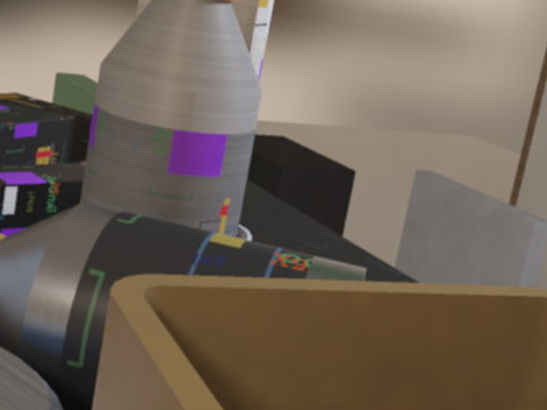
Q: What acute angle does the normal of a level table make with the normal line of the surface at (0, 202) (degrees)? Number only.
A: 90
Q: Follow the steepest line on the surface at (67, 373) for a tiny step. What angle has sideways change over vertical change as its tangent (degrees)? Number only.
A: 14
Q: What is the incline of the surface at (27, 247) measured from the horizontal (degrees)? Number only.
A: 50
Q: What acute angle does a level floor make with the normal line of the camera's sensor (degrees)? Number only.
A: 15
